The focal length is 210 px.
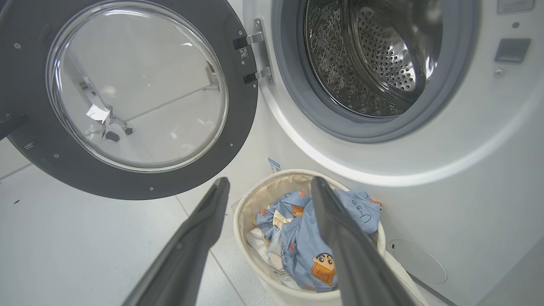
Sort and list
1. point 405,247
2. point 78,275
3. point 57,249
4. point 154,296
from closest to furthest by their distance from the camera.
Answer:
point 154,296
point 405,247
point 78,275
point 57,249

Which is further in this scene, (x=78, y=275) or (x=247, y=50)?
(x=78, y=275)

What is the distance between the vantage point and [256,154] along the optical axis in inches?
37.52

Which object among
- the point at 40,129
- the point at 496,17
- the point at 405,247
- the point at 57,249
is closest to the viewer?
the point at 496,17

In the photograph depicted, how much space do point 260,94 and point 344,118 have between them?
0.22 meters

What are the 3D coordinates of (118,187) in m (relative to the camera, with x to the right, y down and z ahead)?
(-0.298, 0.069, 0.409)

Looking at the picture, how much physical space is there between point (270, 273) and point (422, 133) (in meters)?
0.35

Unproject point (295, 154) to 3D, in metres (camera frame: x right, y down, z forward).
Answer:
(0.066, 0.006, 0.550)

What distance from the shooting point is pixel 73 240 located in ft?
2.46

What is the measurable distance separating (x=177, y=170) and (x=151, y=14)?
0.29 meters

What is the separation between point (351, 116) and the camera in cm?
43.7

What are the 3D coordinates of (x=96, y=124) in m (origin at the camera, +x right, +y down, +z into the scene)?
(-0.301, -0.048, 0.358)

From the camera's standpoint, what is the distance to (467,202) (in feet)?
0.88

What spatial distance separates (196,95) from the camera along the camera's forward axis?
42.5 centimetres

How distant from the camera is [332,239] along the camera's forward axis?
8.2cm

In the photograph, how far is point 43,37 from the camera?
277 mm

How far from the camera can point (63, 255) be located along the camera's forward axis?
0.70 metres

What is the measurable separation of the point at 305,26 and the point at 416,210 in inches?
15.86

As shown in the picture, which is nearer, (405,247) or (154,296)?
(154,296)

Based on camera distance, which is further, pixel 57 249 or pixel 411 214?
pixel 57 249

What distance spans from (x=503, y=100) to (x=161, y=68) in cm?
47.9

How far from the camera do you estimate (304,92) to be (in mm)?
471

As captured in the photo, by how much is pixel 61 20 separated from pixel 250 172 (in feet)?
2.27
